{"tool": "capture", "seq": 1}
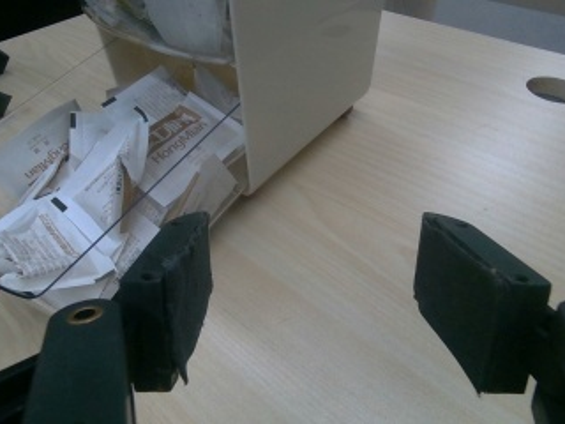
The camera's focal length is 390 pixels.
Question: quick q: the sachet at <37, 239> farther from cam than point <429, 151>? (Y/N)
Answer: N

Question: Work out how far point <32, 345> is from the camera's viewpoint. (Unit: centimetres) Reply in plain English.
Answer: Looking through the camera, point <32, 345> is about 20 cm away.

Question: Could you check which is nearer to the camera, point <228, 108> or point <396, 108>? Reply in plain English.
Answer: Between point <228, 108> and point <396, 108>, the lens is nearest to point <228, 108>.

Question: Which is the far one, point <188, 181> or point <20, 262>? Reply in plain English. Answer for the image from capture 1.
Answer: Of the pair point <188, 181> and point <20, 262>, the one farther out is point <188, 181>.

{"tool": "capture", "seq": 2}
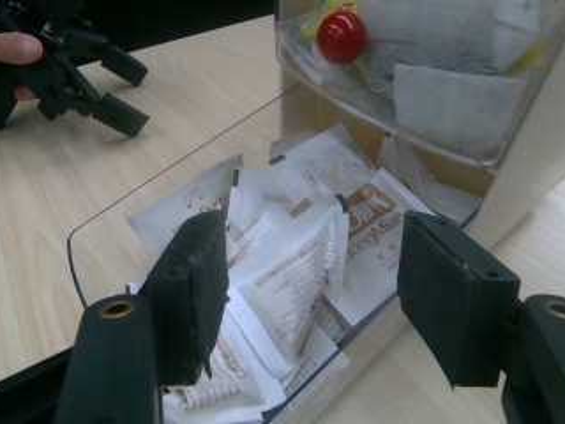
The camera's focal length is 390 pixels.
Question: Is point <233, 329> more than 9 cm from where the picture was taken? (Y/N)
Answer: Y

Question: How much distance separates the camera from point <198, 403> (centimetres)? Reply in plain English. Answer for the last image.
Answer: The range from the camera to point <198, 403> is 13 cm.

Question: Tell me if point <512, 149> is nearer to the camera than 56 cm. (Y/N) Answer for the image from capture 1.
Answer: Y

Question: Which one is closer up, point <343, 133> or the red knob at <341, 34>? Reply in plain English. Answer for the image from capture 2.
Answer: Of the red knob at <341, 34> and point <343, 133>, the one nearer the lens is the red knob at <341, 34>.

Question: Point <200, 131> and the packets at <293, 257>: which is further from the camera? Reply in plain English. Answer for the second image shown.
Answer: Of point <200, 131> and the packets at <293, 257>, the one farther from the camera is point <200, 131>.

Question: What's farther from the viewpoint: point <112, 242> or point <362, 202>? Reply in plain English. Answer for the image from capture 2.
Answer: For point <112, 242> versus point <362, 202>, the deeper object is point <112, 242>.

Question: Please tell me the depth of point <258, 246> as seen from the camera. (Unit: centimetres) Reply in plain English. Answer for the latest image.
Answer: The camera depth at point <258, 246> is 18 cm.

